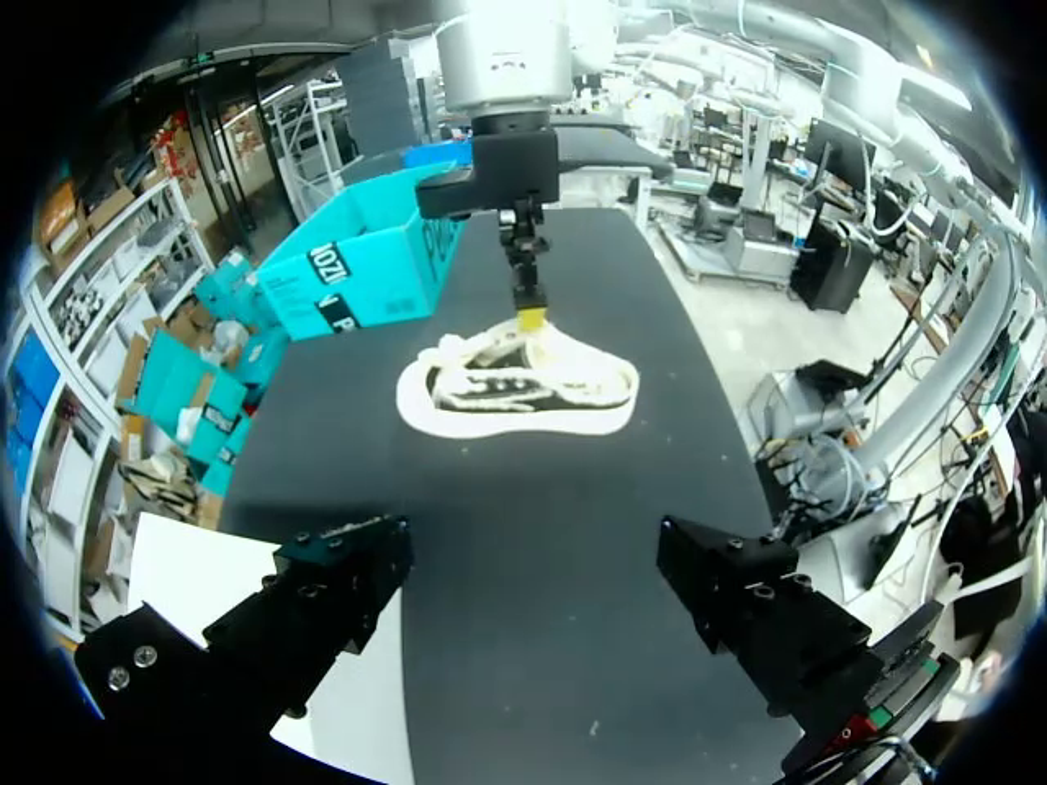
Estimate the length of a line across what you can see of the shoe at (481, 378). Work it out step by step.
Real size ≈ 26.2 cm
Opposite edges: (397, 381), (638, 374)
Size in pixels = √((638 - 397)² + (381 - 374)²) = 241 px
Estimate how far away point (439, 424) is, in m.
0.360
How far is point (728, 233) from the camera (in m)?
1.668
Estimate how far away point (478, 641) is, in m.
0.245
